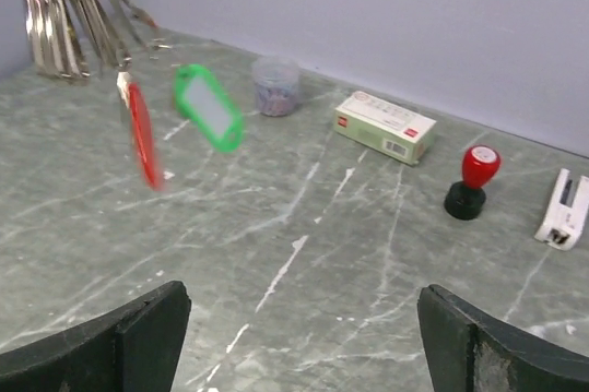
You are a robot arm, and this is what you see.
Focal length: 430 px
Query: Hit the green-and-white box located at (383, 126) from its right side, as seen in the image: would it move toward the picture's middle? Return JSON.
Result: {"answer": "yes"}
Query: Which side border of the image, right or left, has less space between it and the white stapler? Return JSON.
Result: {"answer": "right"}
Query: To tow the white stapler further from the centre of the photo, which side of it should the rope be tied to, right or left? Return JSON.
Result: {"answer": "right"}
